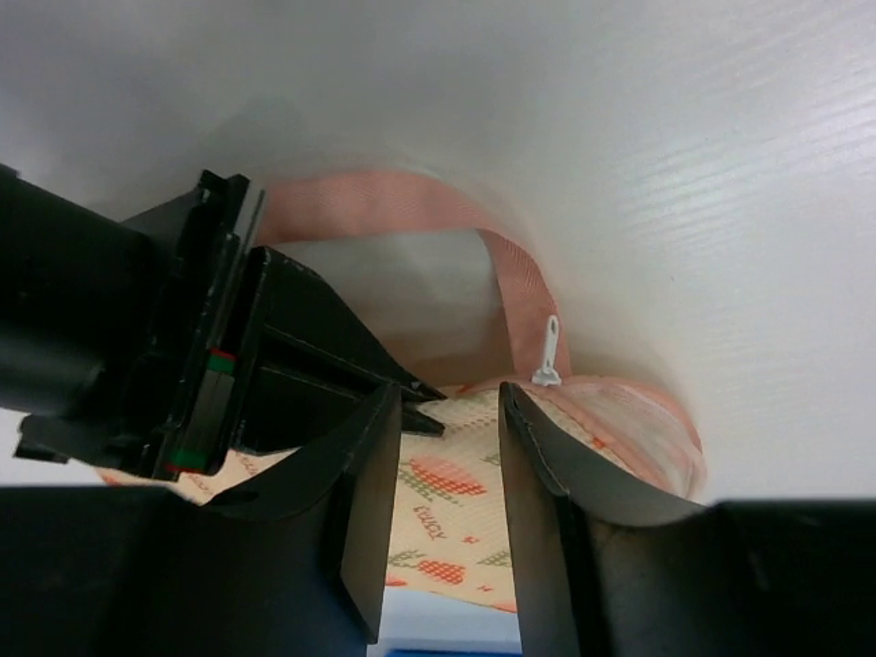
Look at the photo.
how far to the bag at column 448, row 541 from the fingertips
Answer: 5.0 inches
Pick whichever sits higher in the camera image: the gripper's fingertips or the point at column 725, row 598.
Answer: the gripper's fingertips
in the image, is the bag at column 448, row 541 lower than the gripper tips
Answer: yes
